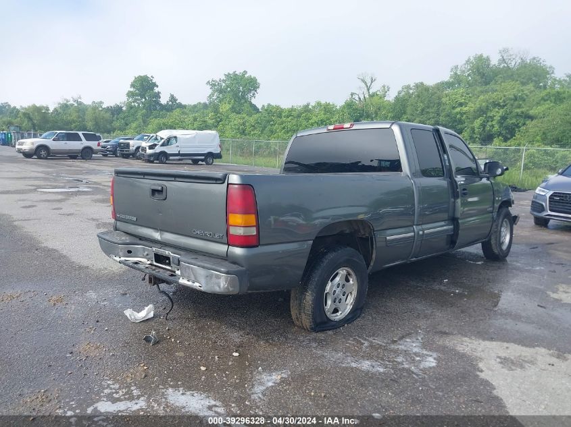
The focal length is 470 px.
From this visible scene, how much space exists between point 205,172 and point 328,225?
1.12 meters

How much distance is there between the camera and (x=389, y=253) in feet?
15.3

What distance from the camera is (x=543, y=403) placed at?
3.05 metres

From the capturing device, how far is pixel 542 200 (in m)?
9.67

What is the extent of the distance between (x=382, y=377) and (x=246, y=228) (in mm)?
1441

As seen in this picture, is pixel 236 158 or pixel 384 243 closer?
pixel 384 243

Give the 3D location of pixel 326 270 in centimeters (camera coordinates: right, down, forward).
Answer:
(34, 48, 396)

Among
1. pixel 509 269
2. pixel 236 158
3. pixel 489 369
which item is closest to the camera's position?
pixel 489 369

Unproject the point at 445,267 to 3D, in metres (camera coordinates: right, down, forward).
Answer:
(2.20, 0.74, 6.47)

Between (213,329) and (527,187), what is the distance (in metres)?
19.5

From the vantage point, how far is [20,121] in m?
68.0

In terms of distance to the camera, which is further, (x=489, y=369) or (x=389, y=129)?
(x=389, y=129)

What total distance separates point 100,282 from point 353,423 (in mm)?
3629

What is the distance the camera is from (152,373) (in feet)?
10.9

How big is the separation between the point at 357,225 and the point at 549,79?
3186 inches

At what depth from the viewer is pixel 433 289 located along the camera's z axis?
5445mm

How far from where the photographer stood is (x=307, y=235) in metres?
3.80

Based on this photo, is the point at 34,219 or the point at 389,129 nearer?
the point at 389,129

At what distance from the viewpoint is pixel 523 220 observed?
11.1 meters

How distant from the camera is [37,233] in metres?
7.96

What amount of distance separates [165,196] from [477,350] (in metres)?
2.89

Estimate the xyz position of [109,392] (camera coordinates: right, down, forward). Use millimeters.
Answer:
(-1145, 1167, 3068)

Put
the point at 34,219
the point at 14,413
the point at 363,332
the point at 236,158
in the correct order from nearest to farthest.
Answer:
1. the point at 14,413
2. the point at 363,332
3. the point at 34,219
4. the point at 236,158
